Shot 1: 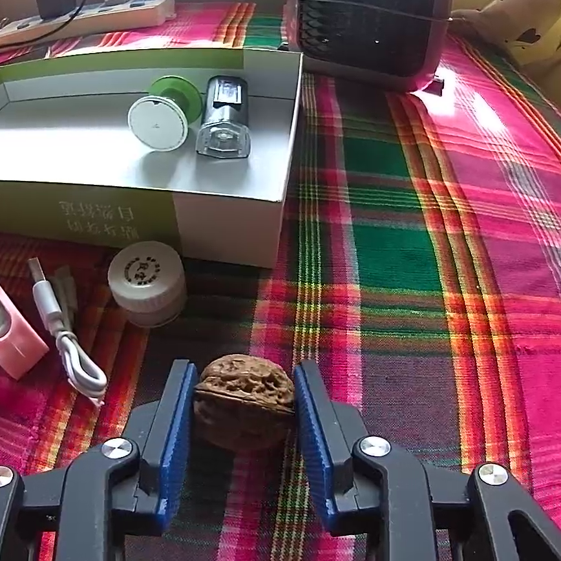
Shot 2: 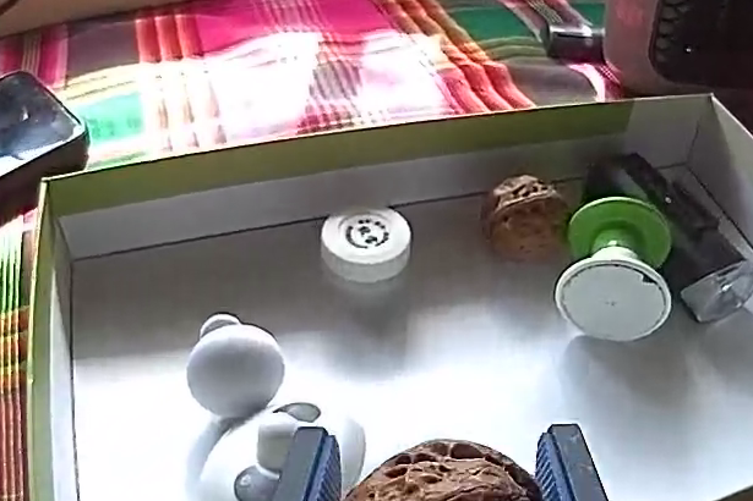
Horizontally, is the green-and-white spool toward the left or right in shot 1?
Left
